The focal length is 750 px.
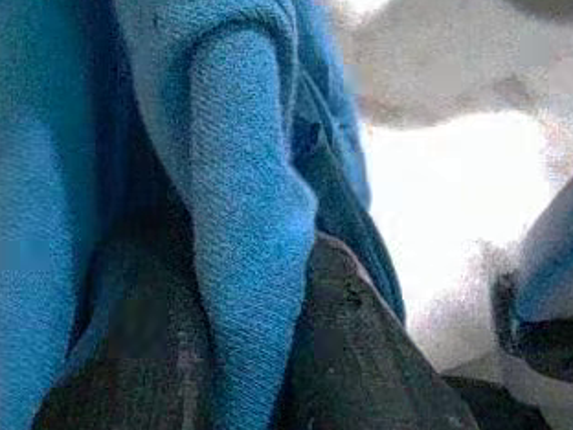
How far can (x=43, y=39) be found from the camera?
3.60 inches

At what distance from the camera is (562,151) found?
968 mm

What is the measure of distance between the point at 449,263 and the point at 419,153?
0.500 ft

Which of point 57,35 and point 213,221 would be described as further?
point 57,35

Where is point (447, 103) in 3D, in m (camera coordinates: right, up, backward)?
(0.201, 0.142, -0.996)

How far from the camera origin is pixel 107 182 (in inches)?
3.70

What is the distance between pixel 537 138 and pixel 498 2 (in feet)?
0.750

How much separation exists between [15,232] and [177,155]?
0.024m

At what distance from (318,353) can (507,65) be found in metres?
1.029

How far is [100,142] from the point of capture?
0.310ft

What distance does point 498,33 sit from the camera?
41.68 inches

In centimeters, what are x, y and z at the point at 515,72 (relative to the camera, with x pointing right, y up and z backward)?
(29.3, 18.6, -102.6)

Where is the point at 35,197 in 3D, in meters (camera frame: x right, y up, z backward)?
(-0.031, 0.002, -0.087)

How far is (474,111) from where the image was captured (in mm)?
993

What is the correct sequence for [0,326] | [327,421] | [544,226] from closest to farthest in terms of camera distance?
[327,421] → [0,326] → [544,226]

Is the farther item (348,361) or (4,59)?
(4,59)

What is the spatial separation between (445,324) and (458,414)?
79.5 centimetres

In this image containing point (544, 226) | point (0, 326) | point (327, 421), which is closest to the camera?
point (327, 421)

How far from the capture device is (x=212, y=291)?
6.7 centimetres

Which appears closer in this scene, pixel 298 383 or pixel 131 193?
pixel 298 383

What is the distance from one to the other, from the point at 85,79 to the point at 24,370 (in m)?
0.038

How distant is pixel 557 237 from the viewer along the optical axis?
1.505 feet

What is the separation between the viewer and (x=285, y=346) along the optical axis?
0.069 metres
